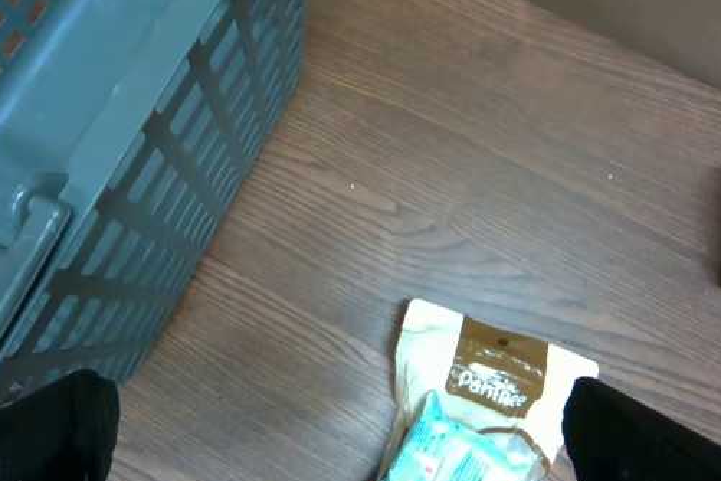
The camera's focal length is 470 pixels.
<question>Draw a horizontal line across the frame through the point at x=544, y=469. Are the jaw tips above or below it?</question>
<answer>above</answer>
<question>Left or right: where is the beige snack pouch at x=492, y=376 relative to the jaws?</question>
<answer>right</answer>
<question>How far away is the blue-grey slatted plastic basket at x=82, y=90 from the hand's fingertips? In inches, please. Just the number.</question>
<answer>17.3</answer>
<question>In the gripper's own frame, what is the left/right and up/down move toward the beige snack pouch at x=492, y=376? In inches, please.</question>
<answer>4.7 to the right and 7.2 down</answer>
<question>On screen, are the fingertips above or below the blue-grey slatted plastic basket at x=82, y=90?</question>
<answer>below</answer>
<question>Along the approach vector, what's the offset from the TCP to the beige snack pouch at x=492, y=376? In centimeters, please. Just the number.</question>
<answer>20.0</answer>
